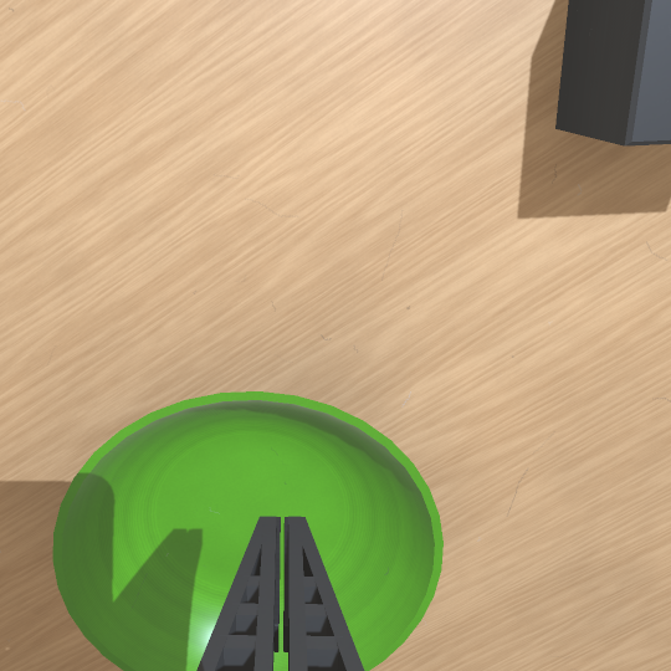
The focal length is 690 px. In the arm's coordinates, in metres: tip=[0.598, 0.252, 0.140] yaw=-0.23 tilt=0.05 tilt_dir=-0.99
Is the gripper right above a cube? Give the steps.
Cube: pixel (648, 71)
Spot straight below the gripper: (273, 338)
Gap right in the picture ≈ 0.088 m
Gap up in the picture ≈ 0.088 m
Picture right, in the arm's axes = (cos(yaw), sin(yaw)) = (cos(-0.23), sin(-0.23)) = (0.974, -0.228)
Picture up, in the arm's axes = (-sin(yaw), cos(yaw)) = (0.228, 0.974)
Move = gap right × picture right + gap up × picture up = 0.088 × (0.974, -0.228) + 0.088 × (0.228, 0.974) = (0.106, 0.066) m
New position = tip + move = (0.598, 0.252) + (0.106, 0.066) = (0.704, 0.318) m
Length of the move = √(0.106² + 0.066²) = 0.125 m
Lined up (within 0.02 m)? 0.125 ≥ 0.02, so no
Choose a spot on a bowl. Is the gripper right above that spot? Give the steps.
Bowl: pixel (203, 507)
Spot straight below the gripper: (273, 338)
Gap right in the picture ≈ -0.027 m
Gap up in the picture ≈ -0.066 m
Picture right, in the arm's axes = (cos(yaw), sin(yaw)) = (cos(-0.23), sin(-0.23)) = (0.974, -0.228)
Picture up, in the arm's axes = (-sin(yaw), cos(yaw)) = (0.228, 0.974)
Move = gap right × picture right + gap up × picture up = -0.027 × (0.974, -0.228) + (-0.066) × (0.228, 0.974) = (-0.041, -0.058) m
New position = tip + move = (0.598, 0.252) + (-0.041, -0.058) = (0.557, 0.194) m
Length of the move = √((-0.041)² + (-0.058)²) = 0.071 m
Lined up (within 0.02 m)? 0.071 ≥ 0.02, so no
